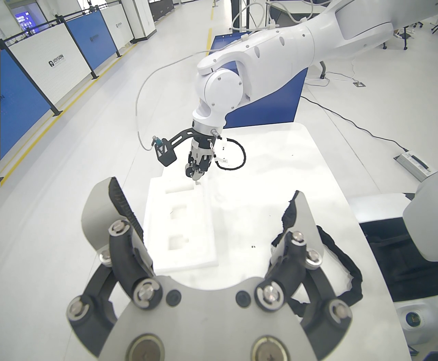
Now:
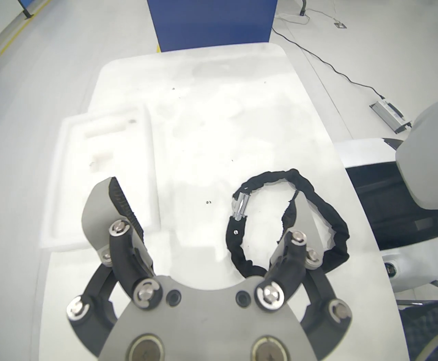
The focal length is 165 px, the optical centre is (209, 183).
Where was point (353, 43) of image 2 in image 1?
[372, 100]
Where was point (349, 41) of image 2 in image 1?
[368, 99]
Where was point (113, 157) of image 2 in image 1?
[186, 208]
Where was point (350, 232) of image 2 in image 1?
[364, 277]
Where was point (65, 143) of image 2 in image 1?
[152, 196]
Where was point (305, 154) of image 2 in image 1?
[327, 213]
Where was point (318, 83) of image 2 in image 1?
[340, 138]
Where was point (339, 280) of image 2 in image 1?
[356, 315]
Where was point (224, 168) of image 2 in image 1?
[264, 221]
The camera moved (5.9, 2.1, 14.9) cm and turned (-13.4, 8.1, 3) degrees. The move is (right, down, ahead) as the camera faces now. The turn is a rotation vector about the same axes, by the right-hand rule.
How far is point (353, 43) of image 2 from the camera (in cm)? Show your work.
Same point in image 1: (372, 100)
Lens distortion: too large to triangulate
Depth by eye ≈ 150.0 cm
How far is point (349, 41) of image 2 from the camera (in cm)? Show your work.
Same point in image 1: (368, 99)
Lens distortion: too large to triangulate
Depth by eye ≈ 151.6 cm
